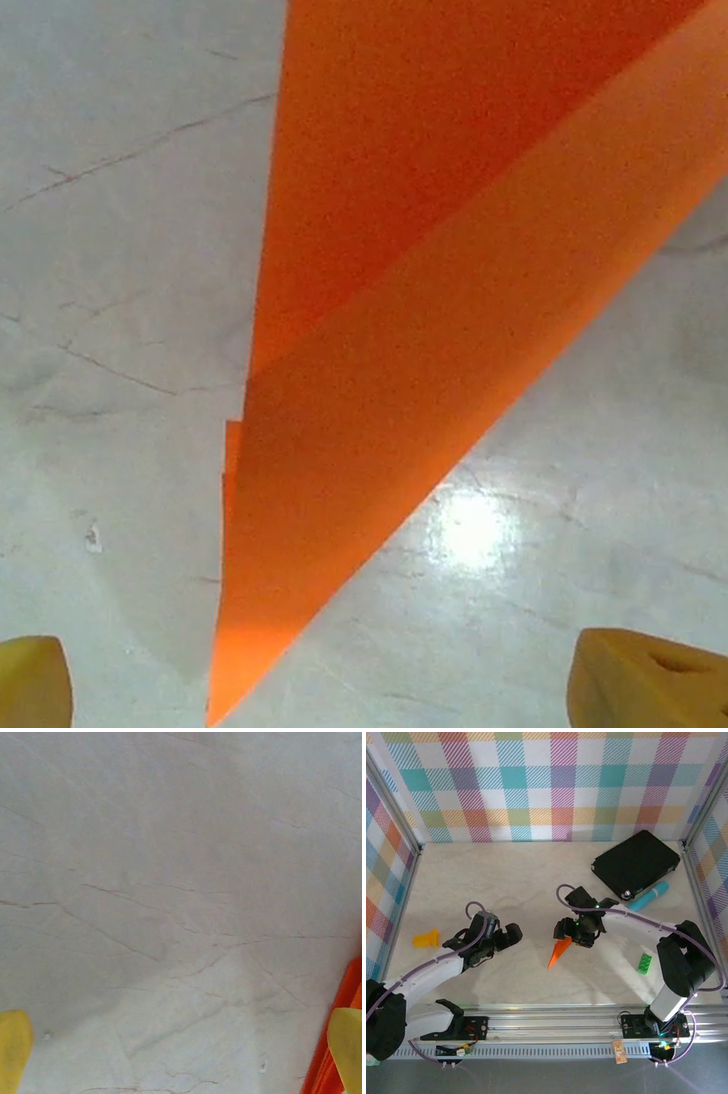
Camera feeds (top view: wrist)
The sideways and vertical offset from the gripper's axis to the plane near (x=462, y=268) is 25mm right and 38mm up.
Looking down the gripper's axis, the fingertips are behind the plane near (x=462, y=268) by 51mm.
